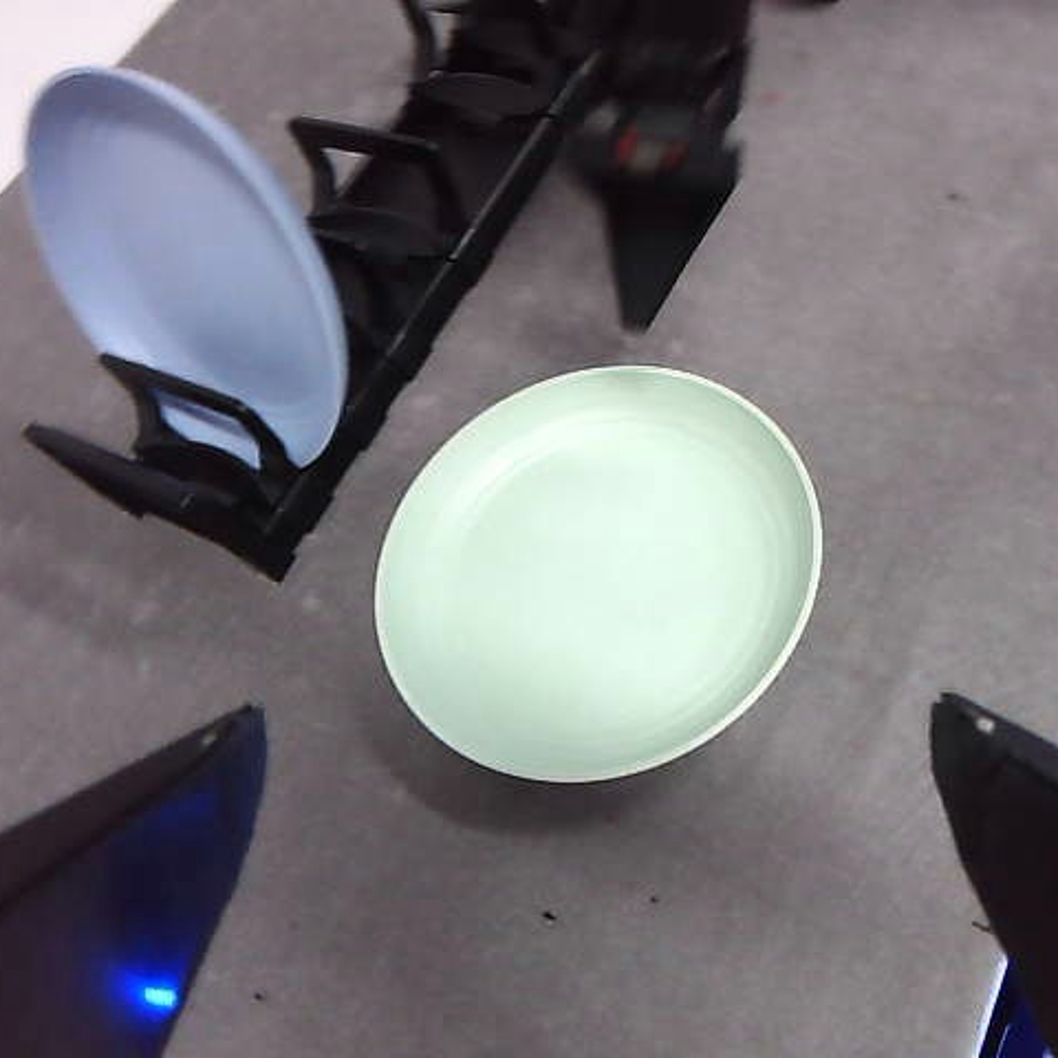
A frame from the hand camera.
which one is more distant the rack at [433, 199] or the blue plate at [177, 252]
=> rack
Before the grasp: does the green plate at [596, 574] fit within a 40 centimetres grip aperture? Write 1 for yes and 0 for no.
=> 1
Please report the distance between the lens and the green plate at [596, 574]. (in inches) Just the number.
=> 17.9
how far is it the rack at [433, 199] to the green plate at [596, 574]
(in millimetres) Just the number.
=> 259
